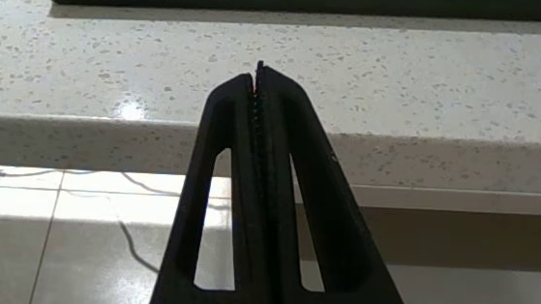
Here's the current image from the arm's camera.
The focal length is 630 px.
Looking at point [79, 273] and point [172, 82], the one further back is point [79, 273].
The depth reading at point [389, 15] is 36 cm.
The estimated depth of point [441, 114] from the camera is 31 cm.
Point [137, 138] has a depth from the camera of 30 cm.
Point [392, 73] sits 32 cm from the camera.
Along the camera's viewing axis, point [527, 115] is 31 cm out.
